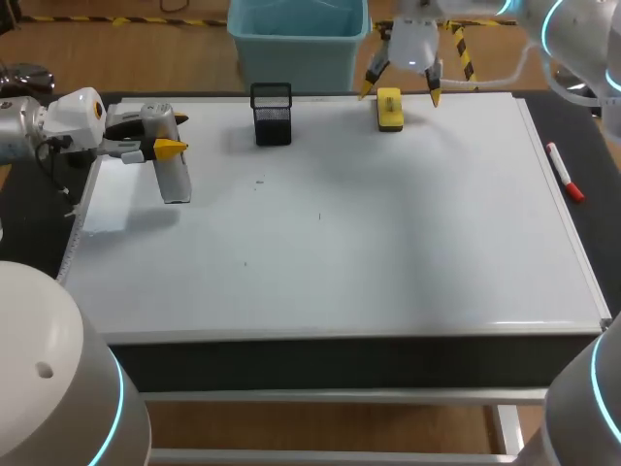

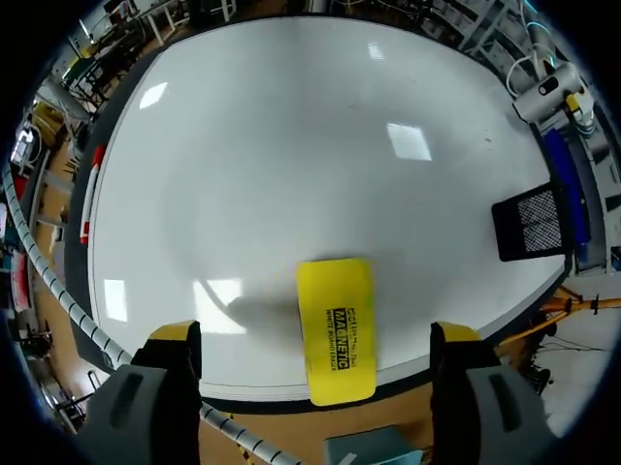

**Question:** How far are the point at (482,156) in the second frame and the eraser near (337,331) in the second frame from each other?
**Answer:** Roughly 0.28 m.

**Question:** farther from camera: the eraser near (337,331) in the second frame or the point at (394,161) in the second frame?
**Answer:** The point at (394,161) in the second frame.

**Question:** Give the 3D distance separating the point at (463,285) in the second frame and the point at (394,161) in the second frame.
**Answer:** Roughly 0.14 m.

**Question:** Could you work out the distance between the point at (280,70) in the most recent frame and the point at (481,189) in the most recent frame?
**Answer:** Roughly 0.28 m.

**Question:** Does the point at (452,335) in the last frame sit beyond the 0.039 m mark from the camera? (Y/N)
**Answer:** Y.

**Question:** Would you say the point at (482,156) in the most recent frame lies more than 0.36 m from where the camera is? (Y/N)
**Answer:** N.

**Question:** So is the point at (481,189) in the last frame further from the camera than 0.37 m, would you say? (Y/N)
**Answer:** N.

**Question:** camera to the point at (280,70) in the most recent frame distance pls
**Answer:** Roughly 0.19 m.

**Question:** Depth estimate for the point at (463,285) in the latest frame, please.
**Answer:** Roughly 0.16 m.

